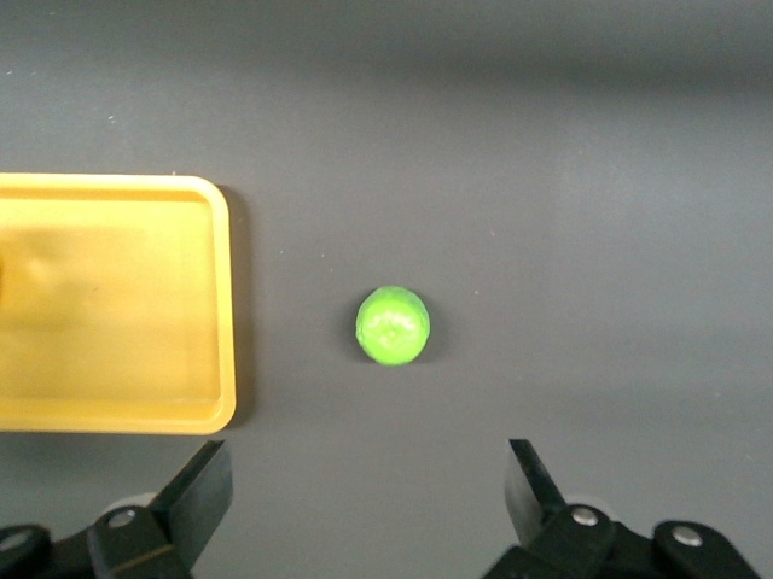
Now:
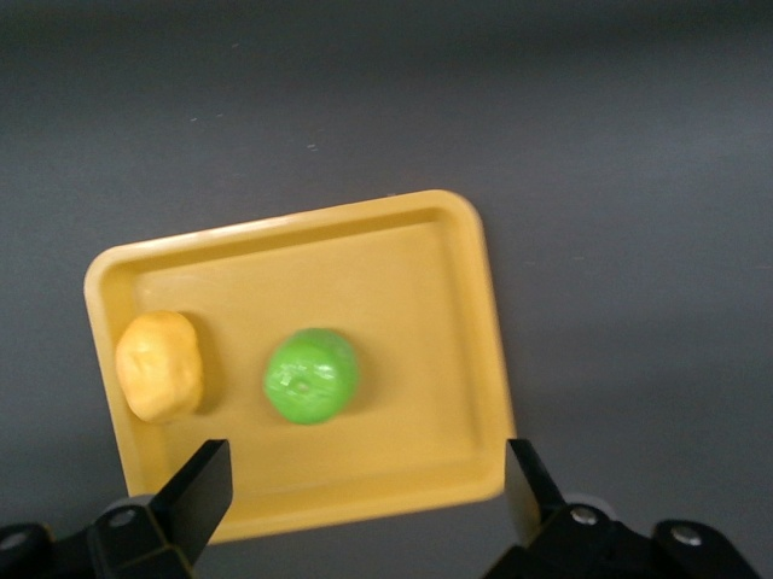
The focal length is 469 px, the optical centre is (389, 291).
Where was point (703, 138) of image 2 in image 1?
[444, 176]
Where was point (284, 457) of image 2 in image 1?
[58, 371]
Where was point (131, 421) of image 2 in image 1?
out of view
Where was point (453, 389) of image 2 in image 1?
[202, 343]
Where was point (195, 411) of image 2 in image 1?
out of view
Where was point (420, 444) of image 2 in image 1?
[170, 382]
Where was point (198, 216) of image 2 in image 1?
[6, 158]
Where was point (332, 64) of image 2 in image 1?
[136, 49]
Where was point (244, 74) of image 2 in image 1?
[58, 41]
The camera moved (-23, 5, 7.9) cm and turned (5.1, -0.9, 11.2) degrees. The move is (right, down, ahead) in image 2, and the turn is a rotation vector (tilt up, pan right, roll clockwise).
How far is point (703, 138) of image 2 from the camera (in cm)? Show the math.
Match in image 1: (444, 176)
Lens distortion: small
Corrected for the turn = (444, 176) rotated by (-5.1, 0.9, -11.2) degrees = (431, 210)
Shift in x = 431 - 703 = -272 px
Pixels from centre = 431 - 389 = 42 px
Depth = (focal length * move right - pixels from centre * move ahead) / shift = (469 * (-23) - 42 * 7.9) / (-272) = (-10787 - 331.8) / (-272) = -11118.8 / (-272) = 40.9 cm
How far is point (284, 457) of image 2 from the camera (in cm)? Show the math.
Match in image 1: (58, 371)
Lens distortion: small
Corrected for the turn = (58, 371) rotated by (-5.1, 0.9, -11.2) degrees = (87, 477)
Shift in x = 87 - 284 = -197 px
Pixels from centre = 87 - 389 = -302 px
Depth = (focal length * move right - pixels from centre * move ahead) / shift = (469 * (-23) - (-302) * 7.9) / (-197) = (-10787 - (-2385.8)) / (-197) = -8401.2 / (-197) = 42.6 cm
